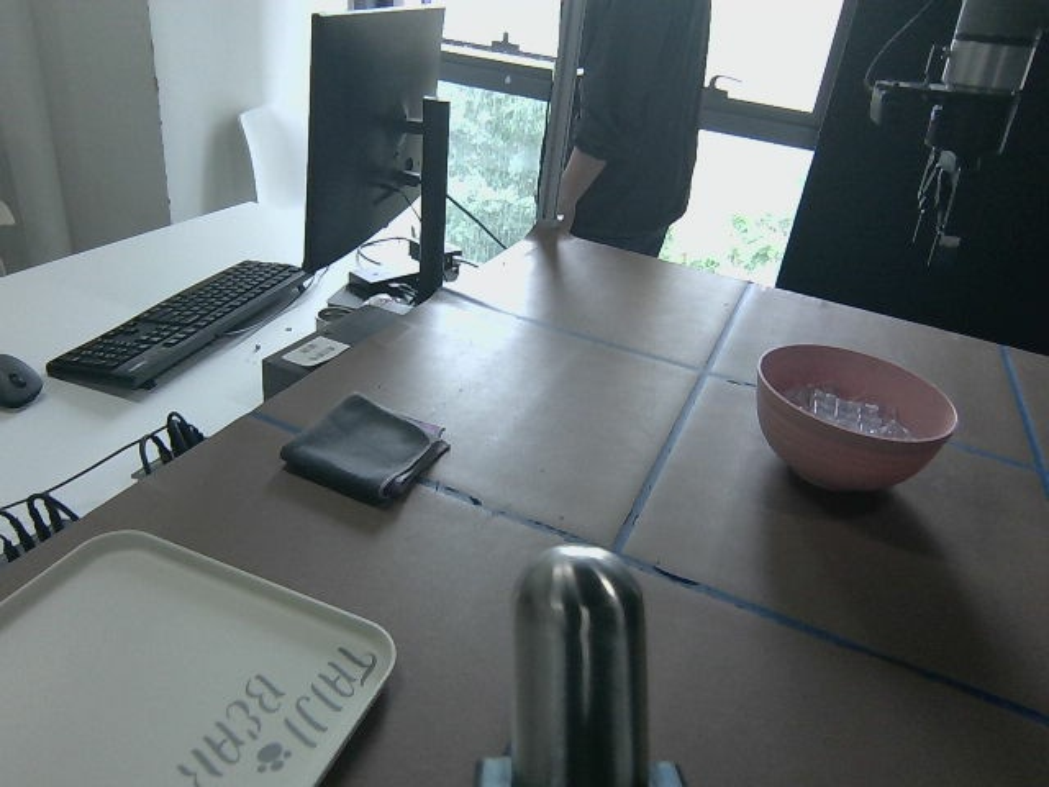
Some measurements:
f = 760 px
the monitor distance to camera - 116.0 cm.
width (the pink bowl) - 19.6 cm.
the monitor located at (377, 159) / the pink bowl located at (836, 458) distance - 79.9 cm.
